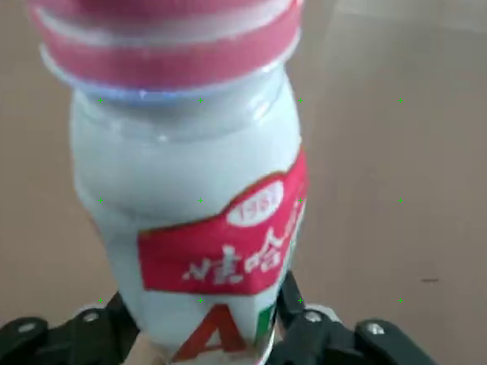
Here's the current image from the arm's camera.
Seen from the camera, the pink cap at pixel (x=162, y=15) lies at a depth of 45 millimetres.
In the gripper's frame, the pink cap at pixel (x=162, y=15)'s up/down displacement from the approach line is 87 millimetres up.
